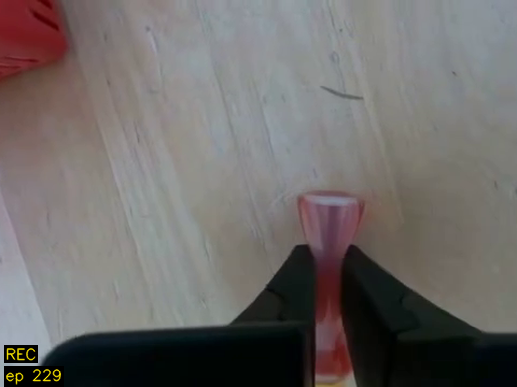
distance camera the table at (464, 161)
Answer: 101 mm
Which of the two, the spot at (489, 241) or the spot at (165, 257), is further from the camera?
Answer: the spot at (165, 257)
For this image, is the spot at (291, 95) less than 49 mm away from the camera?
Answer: no
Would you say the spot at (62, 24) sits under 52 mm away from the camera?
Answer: no
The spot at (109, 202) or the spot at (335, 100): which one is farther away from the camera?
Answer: the spot at (109, 202)
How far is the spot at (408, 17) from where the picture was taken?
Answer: 101 mm
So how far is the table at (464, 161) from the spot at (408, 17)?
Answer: 47 mm
